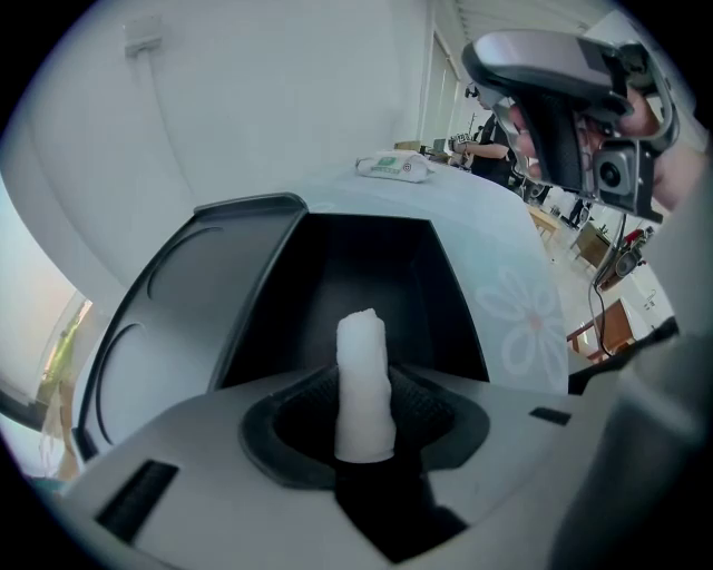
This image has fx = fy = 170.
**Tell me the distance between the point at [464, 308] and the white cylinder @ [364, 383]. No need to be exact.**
76 mm.

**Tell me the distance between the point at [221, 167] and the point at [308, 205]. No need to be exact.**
341 mm.

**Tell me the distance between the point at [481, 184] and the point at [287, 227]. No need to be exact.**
602 mm.

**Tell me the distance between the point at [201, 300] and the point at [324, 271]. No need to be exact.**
119 mm.

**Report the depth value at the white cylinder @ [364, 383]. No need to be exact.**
87 mm.

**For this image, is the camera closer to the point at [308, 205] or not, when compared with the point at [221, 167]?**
Yes.

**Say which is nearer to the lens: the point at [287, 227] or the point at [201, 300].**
The point at [201, 300].

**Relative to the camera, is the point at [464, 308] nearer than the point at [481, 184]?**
Yes.

